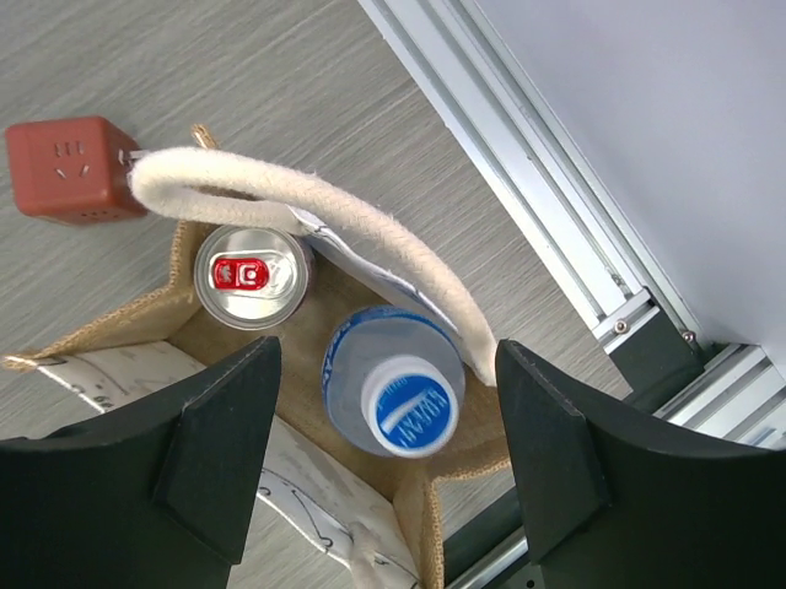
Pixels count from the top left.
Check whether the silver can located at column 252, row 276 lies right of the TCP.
No.

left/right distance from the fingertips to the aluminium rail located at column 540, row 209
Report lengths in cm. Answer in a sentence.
The side offset from the fingertips to the aluminium rail located at column 540, row 209 works out to 12.2 cm to the right.

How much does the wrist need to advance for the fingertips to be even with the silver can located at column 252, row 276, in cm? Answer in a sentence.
The along-axis distance from the fingertips to the silver can located at column 252, row 276 works out to 6.4 cm.

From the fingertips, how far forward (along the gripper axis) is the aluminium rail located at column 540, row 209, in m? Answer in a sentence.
The axial distance from the jaws to the aluminium rail located at column 540, row 209 is 0.225 m.

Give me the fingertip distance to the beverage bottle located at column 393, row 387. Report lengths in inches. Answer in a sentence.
The beverage bottle located at column 393, row 387 is located 0.5 in from the end effector's fingertips.

